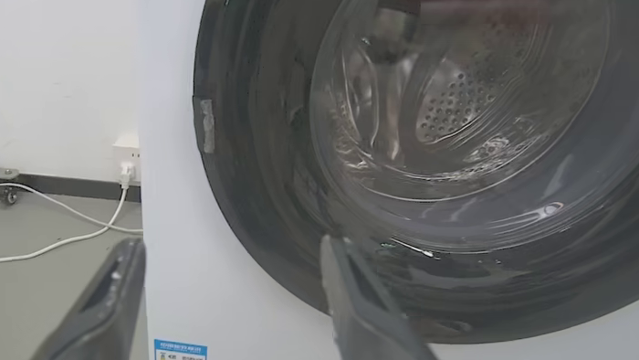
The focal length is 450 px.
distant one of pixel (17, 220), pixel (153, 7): Pixel (17, 220).
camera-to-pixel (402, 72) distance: 18.4 inches.
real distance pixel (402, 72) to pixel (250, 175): 7.1 inches.
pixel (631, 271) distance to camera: 18.7 inches.
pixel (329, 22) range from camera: 15.8 inches.
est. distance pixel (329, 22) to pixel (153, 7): 5.9 inches.
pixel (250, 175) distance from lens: 16.6 inches.
